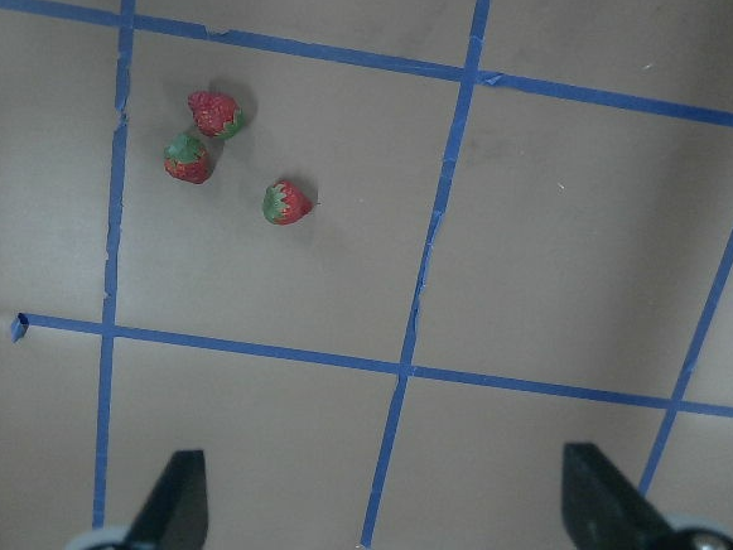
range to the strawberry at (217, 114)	39 cm
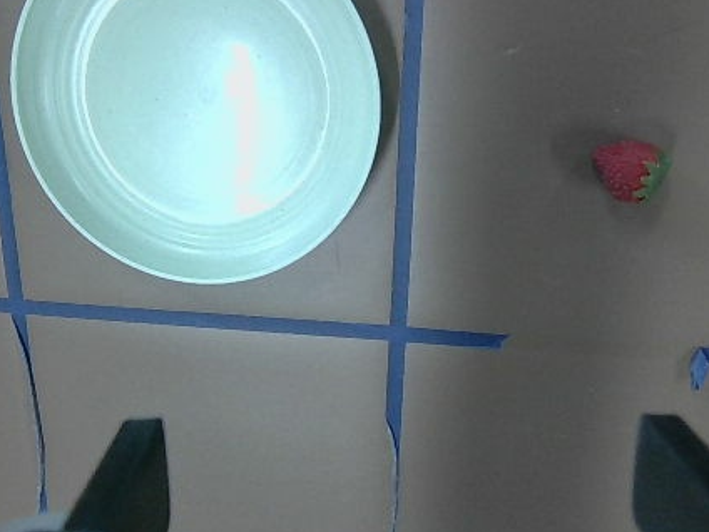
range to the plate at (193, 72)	42 cm
